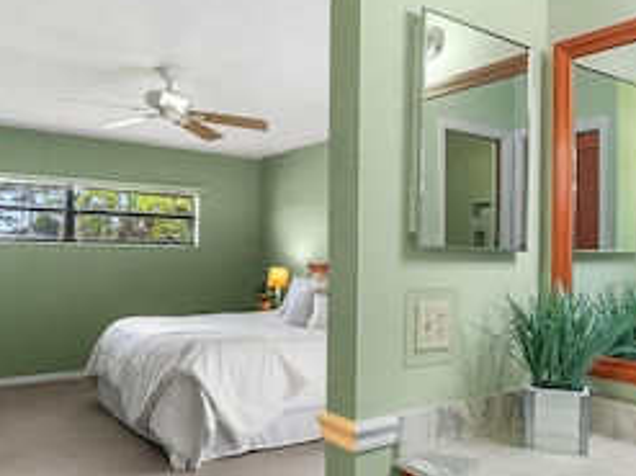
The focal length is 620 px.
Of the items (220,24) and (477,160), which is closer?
(477,160)

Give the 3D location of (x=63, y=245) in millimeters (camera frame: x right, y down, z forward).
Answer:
(-2460, 84, 6263)

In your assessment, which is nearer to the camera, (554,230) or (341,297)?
(341,297)

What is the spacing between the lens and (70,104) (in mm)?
5127

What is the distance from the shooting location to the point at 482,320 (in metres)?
1.58

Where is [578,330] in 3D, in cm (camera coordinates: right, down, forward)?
(64, 23, 145)

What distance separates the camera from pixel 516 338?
161cm

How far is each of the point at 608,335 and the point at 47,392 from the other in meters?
5.31

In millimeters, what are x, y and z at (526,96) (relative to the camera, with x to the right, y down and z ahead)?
(583, -389, 1660)

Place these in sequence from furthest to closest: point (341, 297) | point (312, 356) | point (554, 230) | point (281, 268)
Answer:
point (281, 268)
point (312, 356)
point (554, 230)
point (341, 297)

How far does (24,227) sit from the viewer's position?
242 inches

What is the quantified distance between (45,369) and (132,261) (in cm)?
132

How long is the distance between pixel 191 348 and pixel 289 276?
2967 mm

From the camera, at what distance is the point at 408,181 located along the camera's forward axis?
1.43 meters

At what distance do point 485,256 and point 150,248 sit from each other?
219 inches

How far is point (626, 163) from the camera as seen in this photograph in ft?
5.24

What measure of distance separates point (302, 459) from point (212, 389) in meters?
0.72

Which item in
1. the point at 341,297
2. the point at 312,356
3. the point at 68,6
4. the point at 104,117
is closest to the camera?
the point at 341,297

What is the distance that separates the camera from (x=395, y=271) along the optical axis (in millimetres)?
1415

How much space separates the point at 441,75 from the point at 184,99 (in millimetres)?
3061

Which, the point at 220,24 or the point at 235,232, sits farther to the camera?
the point at 235,232

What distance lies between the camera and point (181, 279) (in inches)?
272

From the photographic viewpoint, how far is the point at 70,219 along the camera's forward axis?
635 centimetres
